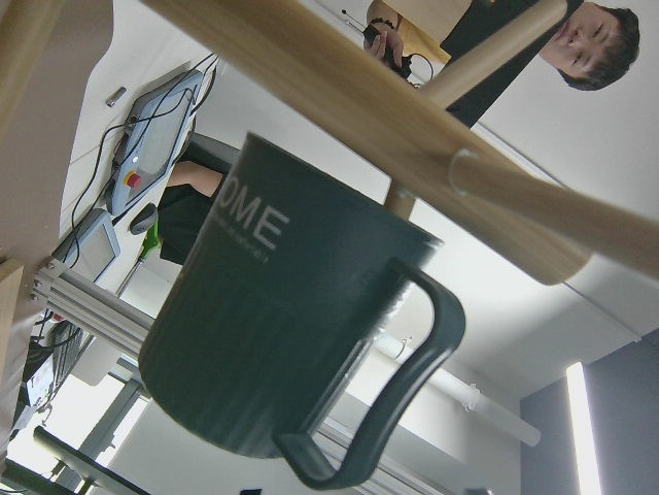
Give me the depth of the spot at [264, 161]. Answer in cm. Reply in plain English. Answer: From the viewpoint of this photo, the spot at [264, 161] is 14.0 centimeters away.
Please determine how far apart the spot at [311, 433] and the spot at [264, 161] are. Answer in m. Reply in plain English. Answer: The vector from the spot at [311, 433] to the spot at [264, 161] has a length of 0.091 meters.
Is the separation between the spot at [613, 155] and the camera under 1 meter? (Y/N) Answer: N
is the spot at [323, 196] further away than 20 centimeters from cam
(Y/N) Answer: N
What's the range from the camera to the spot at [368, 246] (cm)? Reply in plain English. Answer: In camera coordinates, the spot at [368, 246] has a depth of 13.9 centimeters.
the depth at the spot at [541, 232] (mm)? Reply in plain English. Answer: From where the picture was taken, the spot at [541, 232] is about 136 millimeters away.
